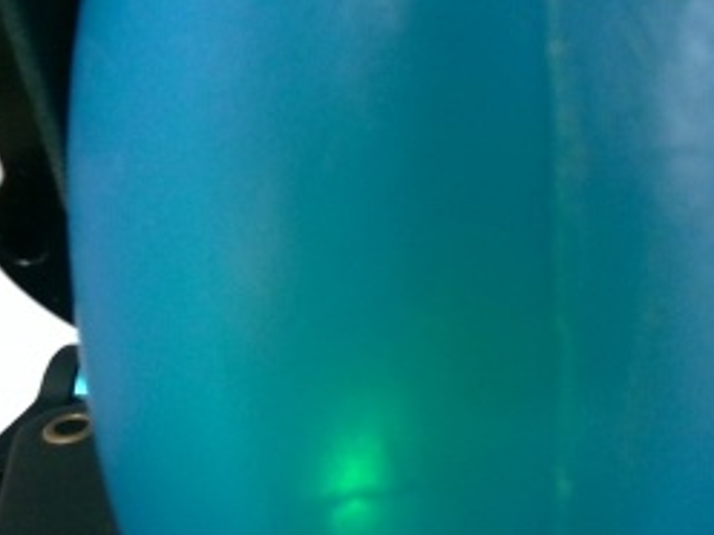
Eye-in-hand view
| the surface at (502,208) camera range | 4 centimetres |
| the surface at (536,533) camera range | 4 centimetres |
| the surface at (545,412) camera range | 4 centimetres |
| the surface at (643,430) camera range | 4 centimetres |
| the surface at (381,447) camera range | 4 centimetres |
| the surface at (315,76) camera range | 3 centimetres |
